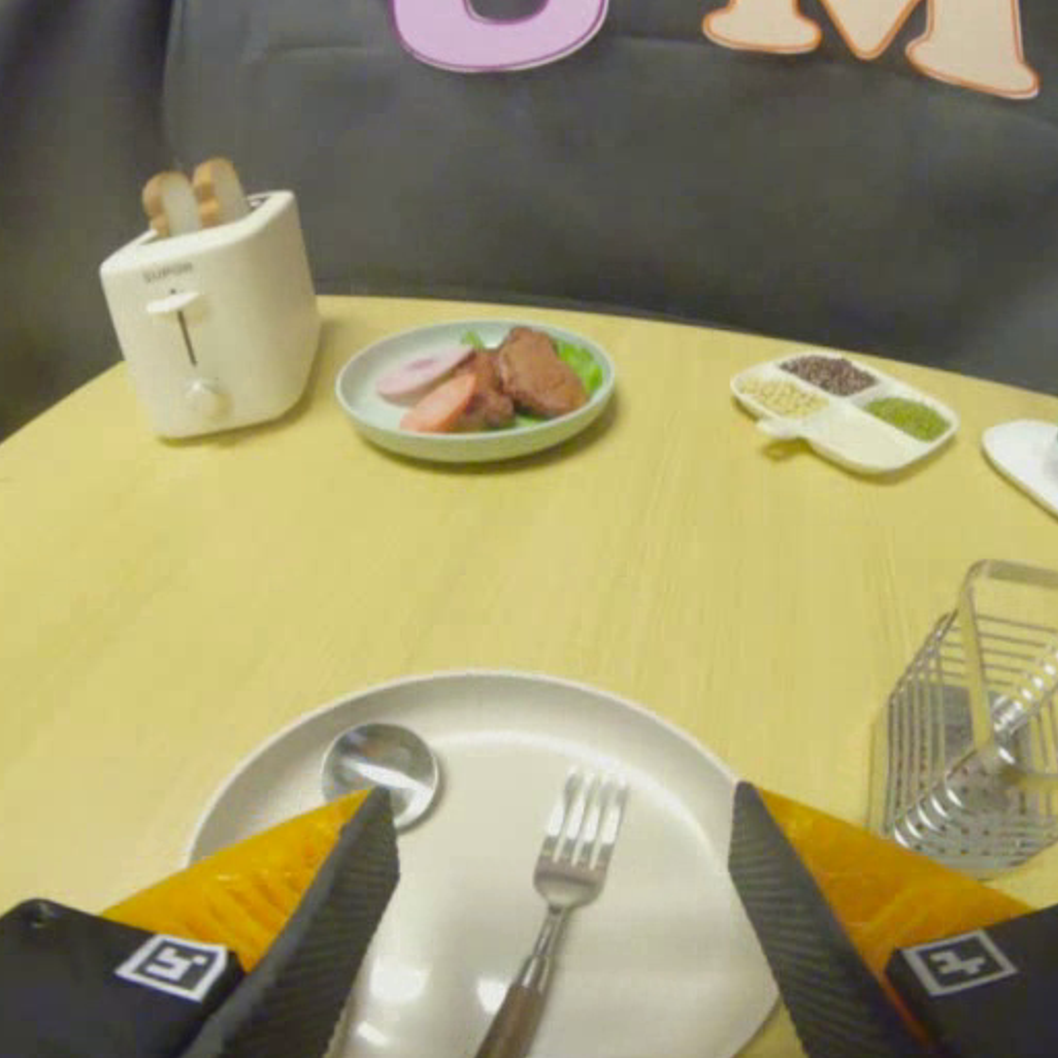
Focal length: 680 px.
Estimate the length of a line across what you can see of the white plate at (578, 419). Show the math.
Actual span ≈ 21.8 cm
Edge pixels: (337, 390), (615, 390)
Apparent span = 615 - 337 = 278 px
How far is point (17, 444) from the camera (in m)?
0.493
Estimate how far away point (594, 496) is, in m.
0.424
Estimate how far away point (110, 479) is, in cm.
44.2
